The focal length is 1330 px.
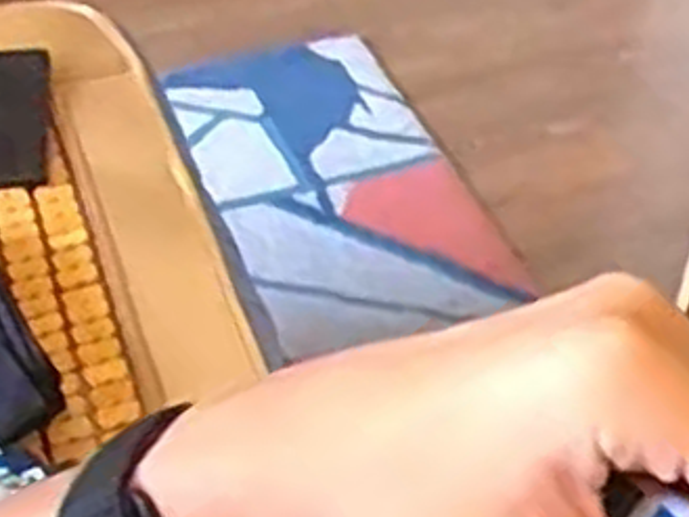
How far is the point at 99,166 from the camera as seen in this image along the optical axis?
3.668 ft

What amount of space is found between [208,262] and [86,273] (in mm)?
177

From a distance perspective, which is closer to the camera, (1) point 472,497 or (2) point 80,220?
(1) point 472,497

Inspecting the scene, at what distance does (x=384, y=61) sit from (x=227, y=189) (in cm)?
41.6

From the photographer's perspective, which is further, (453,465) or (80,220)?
(80,220)

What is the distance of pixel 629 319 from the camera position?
27.2 centimetres

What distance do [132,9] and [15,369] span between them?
1458 mm

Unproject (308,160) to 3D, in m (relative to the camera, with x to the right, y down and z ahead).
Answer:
(-0.051, -0.139, 1.891)

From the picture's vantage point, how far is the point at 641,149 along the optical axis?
81.34 inches

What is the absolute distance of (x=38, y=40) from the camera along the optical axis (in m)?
1.107

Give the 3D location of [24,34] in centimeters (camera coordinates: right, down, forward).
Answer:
(-26.8, -18.8, 110.6)

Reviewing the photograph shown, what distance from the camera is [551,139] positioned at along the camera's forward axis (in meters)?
2.097

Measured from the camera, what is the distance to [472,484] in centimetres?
28.0

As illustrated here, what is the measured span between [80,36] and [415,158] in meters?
0.850

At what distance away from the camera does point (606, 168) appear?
6.704 ft

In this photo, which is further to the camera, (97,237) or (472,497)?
(97,237)

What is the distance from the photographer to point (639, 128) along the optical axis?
6.823ft

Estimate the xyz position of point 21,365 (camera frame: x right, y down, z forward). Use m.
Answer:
(-0.209, 0.069, 0.850)

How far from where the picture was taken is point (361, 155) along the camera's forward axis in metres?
1.911

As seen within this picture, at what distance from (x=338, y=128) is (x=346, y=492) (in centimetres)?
164.8

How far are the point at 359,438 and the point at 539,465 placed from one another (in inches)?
1.56
